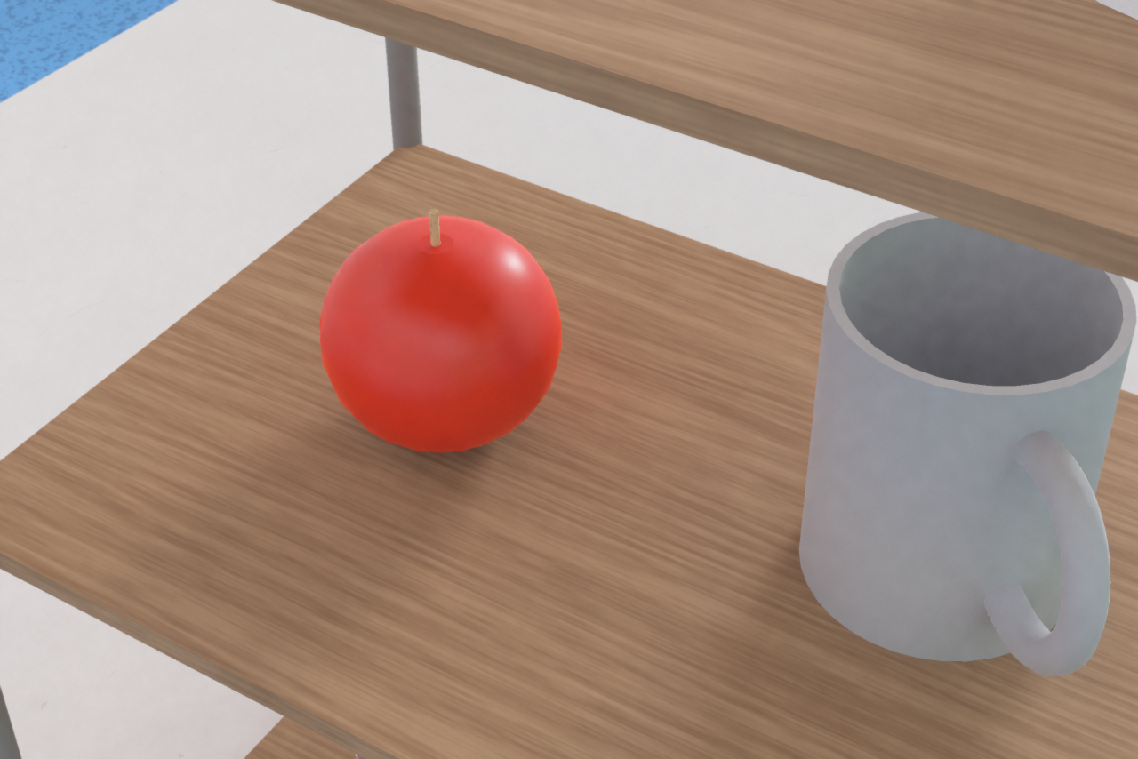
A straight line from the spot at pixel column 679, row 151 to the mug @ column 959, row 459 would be 61.3 centimeters long.
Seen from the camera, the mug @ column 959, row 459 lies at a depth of 42.3 centimeters.
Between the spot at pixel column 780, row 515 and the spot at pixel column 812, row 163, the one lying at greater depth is the spot at pixel column 780, row 515.
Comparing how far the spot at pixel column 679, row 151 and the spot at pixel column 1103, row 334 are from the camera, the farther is the spot at pixel column 679, row 151.
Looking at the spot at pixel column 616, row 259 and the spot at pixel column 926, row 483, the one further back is the spot at pixel column 616, row 259.
